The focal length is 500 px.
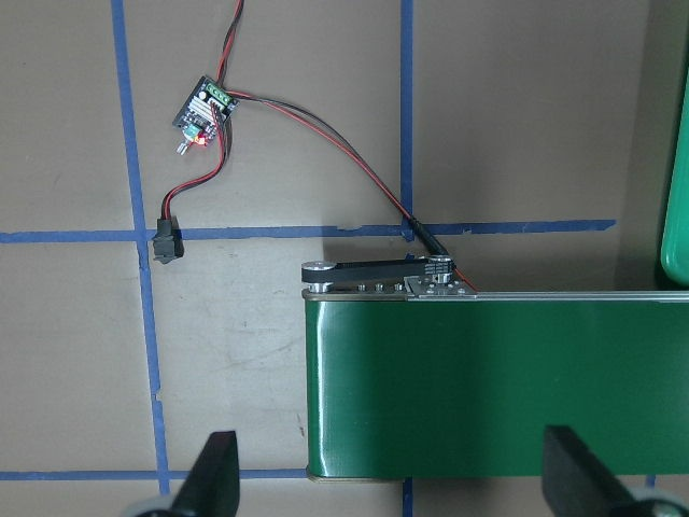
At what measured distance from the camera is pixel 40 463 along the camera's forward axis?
48.9 cm

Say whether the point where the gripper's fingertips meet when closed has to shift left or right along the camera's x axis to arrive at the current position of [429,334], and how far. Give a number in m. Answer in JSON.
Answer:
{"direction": "right", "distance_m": 0.051}

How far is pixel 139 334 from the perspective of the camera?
1.525 feet

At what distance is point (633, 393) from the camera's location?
397 millimetres

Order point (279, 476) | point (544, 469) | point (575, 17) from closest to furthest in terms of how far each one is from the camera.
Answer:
point (544, 469), point (575, 17), point (279, 476)

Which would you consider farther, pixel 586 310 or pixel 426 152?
pixel 426 152

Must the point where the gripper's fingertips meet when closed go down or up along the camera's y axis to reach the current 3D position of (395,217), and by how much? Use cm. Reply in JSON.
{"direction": "up", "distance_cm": 9.6}

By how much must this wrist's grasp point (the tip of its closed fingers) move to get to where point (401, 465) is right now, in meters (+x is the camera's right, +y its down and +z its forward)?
(0.031, 0.109, 0.245)

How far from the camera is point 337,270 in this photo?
385 mm

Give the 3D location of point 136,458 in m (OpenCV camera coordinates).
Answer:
(-0.207, 0.194, 0.488)

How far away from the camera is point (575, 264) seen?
17.78 inches

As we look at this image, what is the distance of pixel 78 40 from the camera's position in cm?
41.7

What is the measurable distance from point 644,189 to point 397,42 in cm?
25.1

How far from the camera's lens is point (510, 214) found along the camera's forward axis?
444 millimetres

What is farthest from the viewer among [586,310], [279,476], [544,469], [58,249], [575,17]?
[279,476]

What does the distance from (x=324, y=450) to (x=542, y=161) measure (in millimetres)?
307

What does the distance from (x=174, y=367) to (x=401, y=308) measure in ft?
0.76

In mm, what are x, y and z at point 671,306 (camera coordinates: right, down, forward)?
(249, 35, 384)

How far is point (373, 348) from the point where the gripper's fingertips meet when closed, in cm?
22.8

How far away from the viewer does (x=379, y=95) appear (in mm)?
425

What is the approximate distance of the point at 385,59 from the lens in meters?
0.42

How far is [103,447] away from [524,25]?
544mm

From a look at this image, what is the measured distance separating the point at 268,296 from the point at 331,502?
0.22 meters

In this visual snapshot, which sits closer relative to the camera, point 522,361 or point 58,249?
point 522,361

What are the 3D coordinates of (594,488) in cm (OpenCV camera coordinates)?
(5.6, 5.2, 11.3)

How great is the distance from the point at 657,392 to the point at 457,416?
0.529 feet

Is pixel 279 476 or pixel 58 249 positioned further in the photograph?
pixel 279 476
